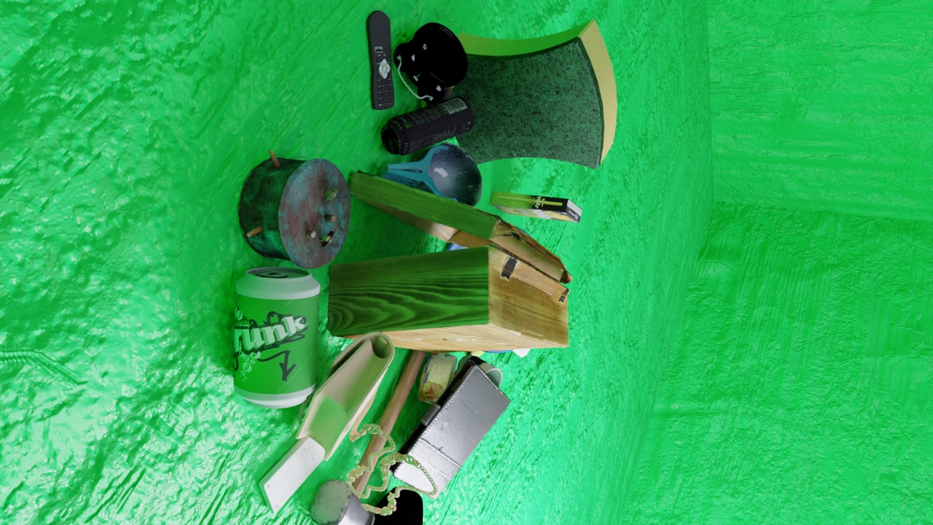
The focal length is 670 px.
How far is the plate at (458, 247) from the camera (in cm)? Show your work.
Edges: (447, 243), (519, 357)
True size ≈ 23.0 cm
Apparent size = √((519 − 447)² + (357 − 243)²) = 135 px
Distance from the camera = focal length × true size / apparent size = 670 × 23.0 / 135 = 114.1 cm
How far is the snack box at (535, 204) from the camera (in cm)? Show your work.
Edges: (489, 202), (582, 212)
True size ≈ 17.0 cm
Apparent size = √((582 − 489)² + (212 − 202)²) = 94 px
Distance from the camera = focal length × true size / apparent size = 670 × 17.0 / 94 = 121.2 cm
